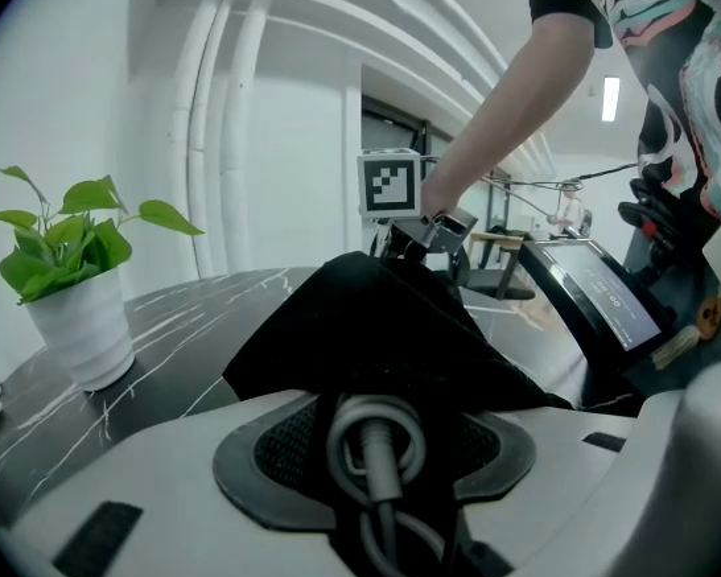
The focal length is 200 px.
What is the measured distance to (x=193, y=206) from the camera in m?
0.505

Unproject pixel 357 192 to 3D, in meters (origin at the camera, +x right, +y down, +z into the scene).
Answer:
(-0.021, -0.533, 1.039)

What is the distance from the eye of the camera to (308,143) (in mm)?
810

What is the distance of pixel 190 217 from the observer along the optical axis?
0.510 m

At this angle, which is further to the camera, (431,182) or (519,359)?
(431,182)

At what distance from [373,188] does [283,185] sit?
2.610 feet

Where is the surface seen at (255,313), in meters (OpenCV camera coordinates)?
(-0.146, 0.035, 0.261)

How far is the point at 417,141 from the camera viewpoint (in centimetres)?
153.0

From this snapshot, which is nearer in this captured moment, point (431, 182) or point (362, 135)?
point (431, 182)

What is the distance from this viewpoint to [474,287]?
1092 mm

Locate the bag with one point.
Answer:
[367,326]

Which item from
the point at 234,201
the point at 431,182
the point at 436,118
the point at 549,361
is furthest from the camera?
the point at 436,118

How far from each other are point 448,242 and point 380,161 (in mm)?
132

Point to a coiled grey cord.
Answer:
(370, 428)

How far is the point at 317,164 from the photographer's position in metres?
0.872

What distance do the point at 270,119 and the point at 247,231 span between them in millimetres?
533

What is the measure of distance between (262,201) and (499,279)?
1.411 meters

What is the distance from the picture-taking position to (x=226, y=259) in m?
0.622

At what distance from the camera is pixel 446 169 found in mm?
218
